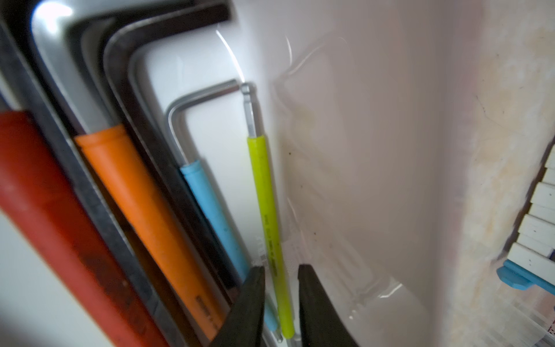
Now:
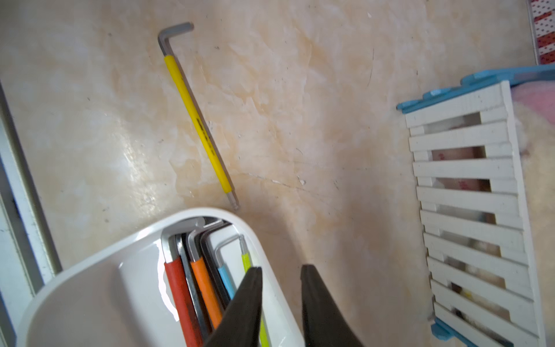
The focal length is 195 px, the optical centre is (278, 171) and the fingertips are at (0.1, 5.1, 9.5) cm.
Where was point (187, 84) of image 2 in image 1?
out of view
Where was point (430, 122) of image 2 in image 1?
out of view
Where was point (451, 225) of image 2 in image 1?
out of view
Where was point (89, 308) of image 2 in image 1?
out of view
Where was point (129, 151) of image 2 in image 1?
out of view
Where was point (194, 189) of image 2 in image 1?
out of view
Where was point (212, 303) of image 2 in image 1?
[169, 250]
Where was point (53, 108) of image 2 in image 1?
out of view
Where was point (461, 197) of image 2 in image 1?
out of view
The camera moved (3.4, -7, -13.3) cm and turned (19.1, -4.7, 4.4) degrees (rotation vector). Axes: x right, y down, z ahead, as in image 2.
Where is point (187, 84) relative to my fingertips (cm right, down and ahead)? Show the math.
Match in image 1: out of view, so can't triangulate
Depth ≈ 20.4 cm
Right of the camera ≈ -9.6 cm
Down from the camera ≈ -8.5 cm
Offset = (right, down, depth) - fingertips = (-9.6, -8.5, 20.4) - (0.1, 5.1, 9.5) = (-9.7, -13.6, 10.9) cm
If I closed now, would that point be between the fingertips? no
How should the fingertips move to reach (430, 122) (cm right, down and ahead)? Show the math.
Match in image 1: out of view, so can't triangulate
Depth ≈ 23.9 cm
Right of the camera ≈ 18.7 cm
Down from the camera ≈ -5.6 cm
Offset = (right, down, depth) - fingertips = (18.7, -5.6, 23.9) - (0.1, 5.1, 9.5) = (18.6, -10.7, 14.4) cm
If I closed now, would that point be between the fingertips? no
